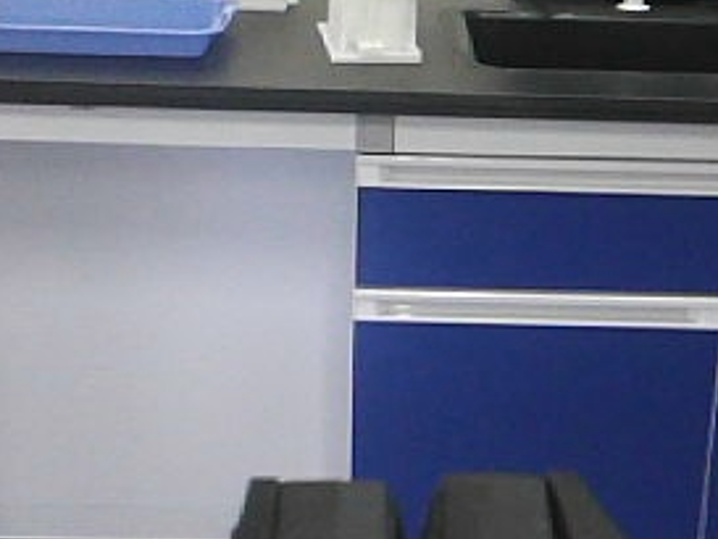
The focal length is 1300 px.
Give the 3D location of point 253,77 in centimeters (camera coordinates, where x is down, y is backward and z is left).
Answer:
(-19.5, -132.6, 10.5)

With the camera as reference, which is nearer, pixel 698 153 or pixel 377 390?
pixel 698 153

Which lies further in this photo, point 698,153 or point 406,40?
point 406,40

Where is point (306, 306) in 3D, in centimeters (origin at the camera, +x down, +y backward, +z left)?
(5.0, -176.4, 6.9)

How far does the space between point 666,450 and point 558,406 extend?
129 millimetres

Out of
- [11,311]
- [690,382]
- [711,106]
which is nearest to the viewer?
[711,106]

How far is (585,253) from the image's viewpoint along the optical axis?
4.427 feet

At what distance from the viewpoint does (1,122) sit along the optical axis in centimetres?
130.6

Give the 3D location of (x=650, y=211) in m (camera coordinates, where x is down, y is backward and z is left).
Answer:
(-0.059, -1.332, -0.301)

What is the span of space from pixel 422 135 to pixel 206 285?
54.3cm

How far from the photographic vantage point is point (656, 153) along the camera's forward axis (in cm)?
130.8

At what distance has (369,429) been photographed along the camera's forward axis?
56.28 inches

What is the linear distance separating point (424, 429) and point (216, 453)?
50.4 centimetres

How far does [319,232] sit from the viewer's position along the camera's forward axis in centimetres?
172.9

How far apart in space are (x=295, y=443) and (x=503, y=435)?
0.485 m

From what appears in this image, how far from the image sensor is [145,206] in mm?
1726

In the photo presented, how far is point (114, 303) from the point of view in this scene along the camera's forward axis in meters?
1.773

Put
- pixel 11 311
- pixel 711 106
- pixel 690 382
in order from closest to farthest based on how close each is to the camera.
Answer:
pixel 711 106 → pixel 690 382 → pixel 11 311

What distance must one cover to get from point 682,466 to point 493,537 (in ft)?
4.523

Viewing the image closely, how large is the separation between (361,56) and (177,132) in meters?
0.238

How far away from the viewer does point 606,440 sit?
1.416m

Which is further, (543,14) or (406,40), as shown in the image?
(543,14)

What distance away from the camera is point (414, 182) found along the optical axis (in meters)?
1.330
